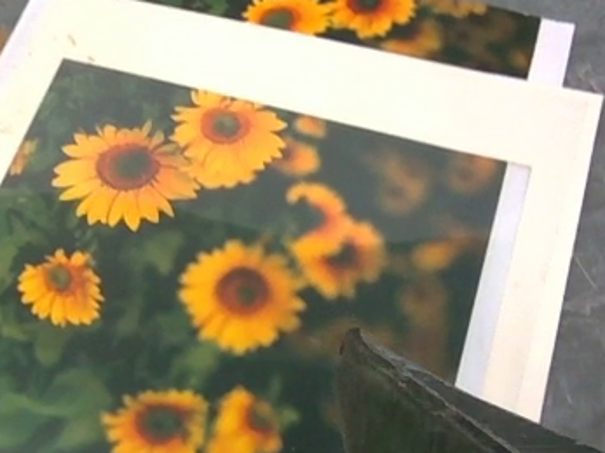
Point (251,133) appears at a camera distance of 404 mm.
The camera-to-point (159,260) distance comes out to 367 mm.
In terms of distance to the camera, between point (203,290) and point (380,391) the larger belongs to point (203,290).
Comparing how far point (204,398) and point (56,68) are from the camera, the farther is point (56,68).
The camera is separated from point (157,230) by 374 mm.
